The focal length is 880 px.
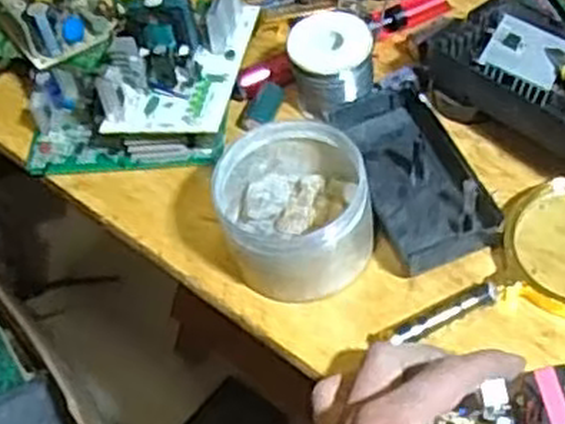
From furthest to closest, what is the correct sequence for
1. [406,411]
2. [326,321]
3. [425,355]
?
1. [326,321]
2. [425,355]
3. [406,411]

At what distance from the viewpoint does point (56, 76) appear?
0.59 metres

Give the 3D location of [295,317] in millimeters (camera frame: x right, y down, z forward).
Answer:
(8, 59, 495)

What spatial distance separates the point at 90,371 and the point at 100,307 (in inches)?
3.15

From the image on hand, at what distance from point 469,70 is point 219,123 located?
157mm

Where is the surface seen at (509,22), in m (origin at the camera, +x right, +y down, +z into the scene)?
(0.144, -0.121, 0.543)

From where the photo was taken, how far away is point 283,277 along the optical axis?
1.577 feet

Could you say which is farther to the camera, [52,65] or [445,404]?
[52,65]

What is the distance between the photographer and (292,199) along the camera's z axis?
51.8 centimetres

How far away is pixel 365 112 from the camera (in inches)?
22.06

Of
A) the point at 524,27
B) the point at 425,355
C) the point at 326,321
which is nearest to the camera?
the point at 425,355

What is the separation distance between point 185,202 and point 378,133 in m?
0.13

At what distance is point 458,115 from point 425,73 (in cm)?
3.4

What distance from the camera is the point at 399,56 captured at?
1.988 feet

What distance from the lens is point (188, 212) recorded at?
550mm

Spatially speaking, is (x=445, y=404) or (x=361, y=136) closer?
(x=445, y=404)

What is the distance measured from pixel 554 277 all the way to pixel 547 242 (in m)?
0.02

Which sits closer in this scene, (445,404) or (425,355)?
(445,404)

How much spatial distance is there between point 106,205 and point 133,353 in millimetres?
551

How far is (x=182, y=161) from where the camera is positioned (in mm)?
570

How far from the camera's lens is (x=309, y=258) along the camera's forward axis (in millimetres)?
474

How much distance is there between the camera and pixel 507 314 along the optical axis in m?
0.47

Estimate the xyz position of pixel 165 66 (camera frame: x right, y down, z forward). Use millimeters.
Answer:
(-72, -91, 565)
